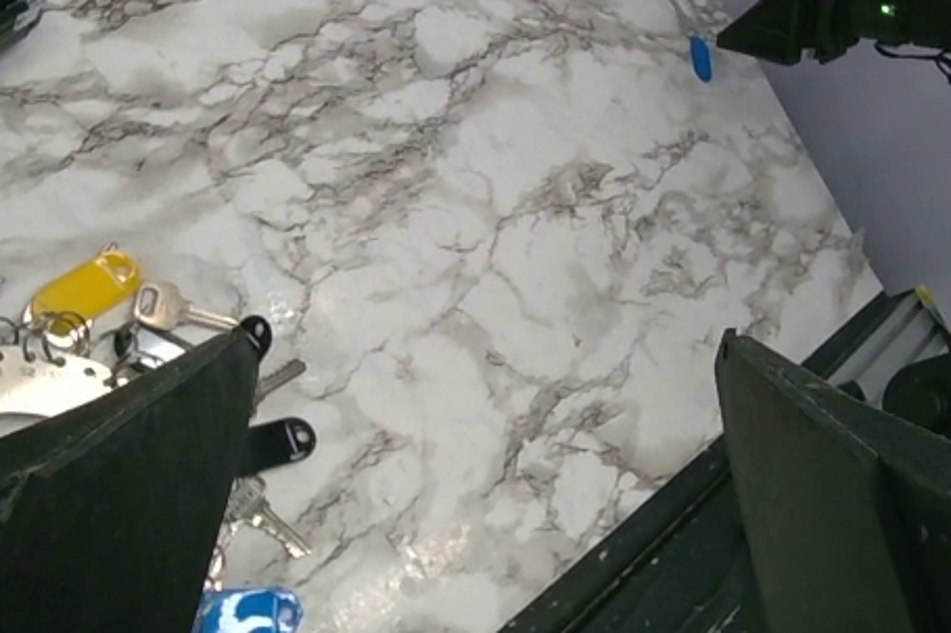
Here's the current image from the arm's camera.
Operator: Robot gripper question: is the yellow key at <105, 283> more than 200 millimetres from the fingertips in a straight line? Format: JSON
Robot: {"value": true}
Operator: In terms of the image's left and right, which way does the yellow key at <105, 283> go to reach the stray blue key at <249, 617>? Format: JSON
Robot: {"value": "right"}
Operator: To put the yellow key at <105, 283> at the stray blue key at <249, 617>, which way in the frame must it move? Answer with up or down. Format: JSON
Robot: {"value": "down"}
